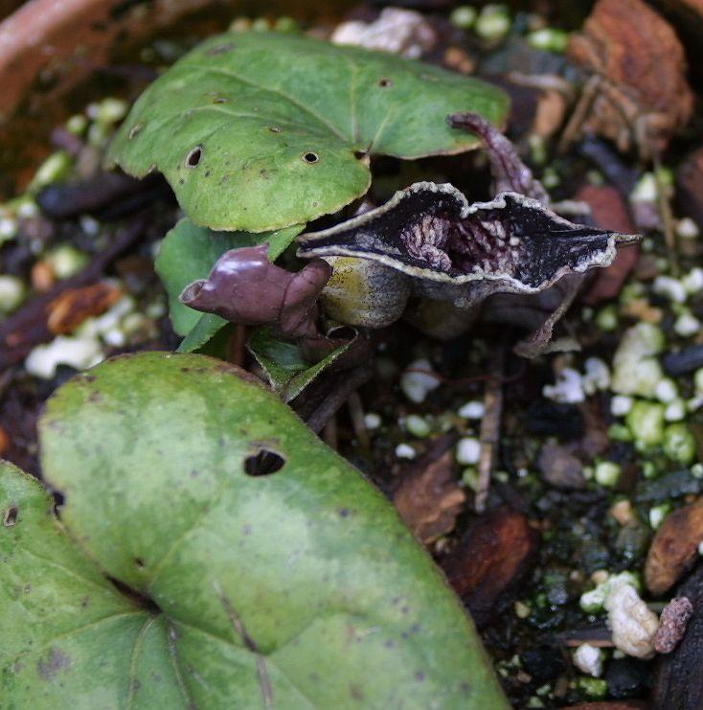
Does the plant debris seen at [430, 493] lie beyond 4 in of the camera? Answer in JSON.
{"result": true}
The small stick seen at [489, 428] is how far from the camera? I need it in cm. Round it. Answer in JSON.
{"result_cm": 22}
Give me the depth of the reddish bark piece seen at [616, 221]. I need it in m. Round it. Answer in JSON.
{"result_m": 0.24}
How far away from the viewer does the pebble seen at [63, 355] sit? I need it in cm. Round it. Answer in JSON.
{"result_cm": 24}
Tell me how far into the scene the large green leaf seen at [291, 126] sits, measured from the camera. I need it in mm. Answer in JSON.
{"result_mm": 210}
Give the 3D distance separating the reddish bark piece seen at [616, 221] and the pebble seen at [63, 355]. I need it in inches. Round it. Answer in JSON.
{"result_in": 4}
